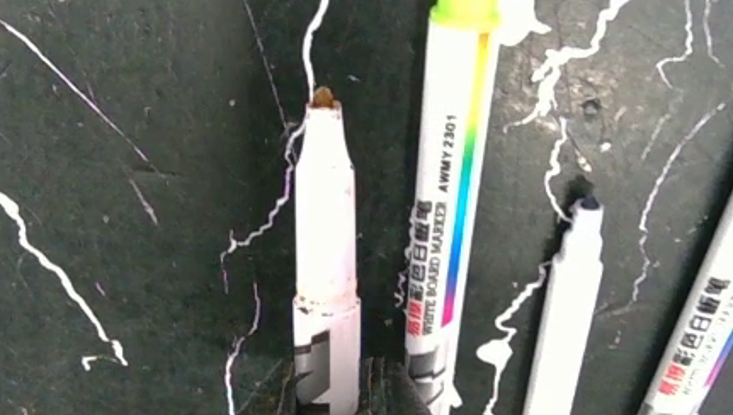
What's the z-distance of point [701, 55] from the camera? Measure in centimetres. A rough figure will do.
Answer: 12 centimeters
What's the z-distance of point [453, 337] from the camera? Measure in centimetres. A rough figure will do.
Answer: 14 centimeters
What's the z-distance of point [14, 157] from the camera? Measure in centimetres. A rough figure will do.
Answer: 13 centimeters
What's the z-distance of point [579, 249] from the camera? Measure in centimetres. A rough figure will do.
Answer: 14 centimeters
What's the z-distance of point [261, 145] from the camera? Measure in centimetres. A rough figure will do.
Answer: 13 centimeters
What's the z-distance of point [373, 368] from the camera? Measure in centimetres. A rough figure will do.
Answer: 14 centimeters
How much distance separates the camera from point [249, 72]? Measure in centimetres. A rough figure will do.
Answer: 12 centimeters
